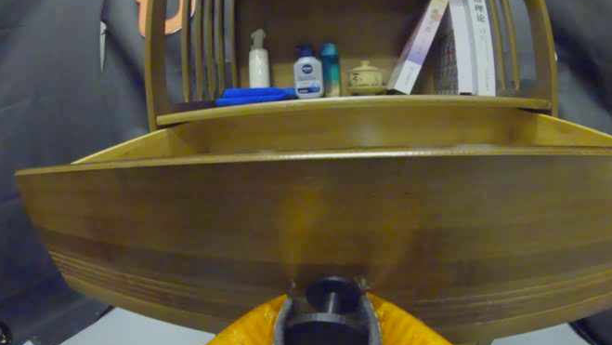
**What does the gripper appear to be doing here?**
Opening or closing a wooden drawer

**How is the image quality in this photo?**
The picture is slightly soft and distorted by a wide-angle lens, but the main objects are easy to make out.

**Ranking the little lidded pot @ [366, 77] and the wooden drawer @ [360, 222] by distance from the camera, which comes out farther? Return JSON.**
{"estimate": "little lidded pot"}

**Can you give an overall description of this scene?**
A wooden piece of furniture with a wide front panel fills most of the view, with a gripper with orange-yellow fingers at the bottom edge. Above the panel, a shelf holds bottles, a small lidded pot, a blue item and some books. Dark fabric surrounds the furniture on both sides.

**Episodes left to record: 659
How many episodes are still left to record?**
659 episodes

